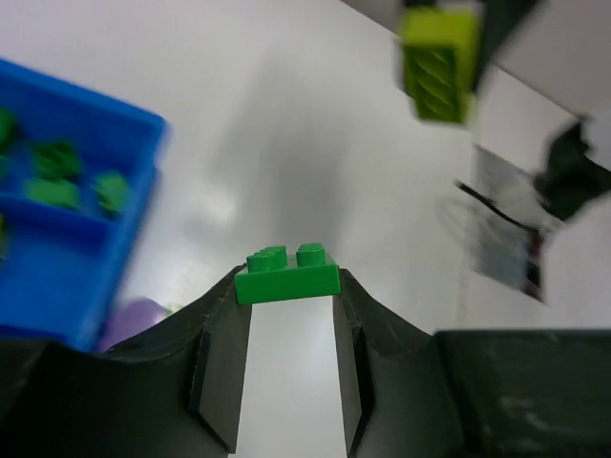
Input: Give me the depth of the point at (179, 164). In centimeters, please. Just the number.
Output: 36.9
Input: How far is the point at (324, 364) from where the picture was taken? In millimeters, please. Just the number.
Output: 359
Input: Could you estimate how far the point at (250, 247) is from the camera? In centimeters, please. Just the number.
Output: 36.9
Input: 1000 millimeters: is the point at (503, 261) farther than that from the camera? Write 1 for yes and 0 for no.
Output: 0
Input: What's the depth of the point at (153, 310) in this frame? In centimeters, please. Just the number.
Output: 30.2
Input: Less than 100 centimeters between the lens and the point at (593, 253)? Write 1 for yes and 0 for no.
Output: 1
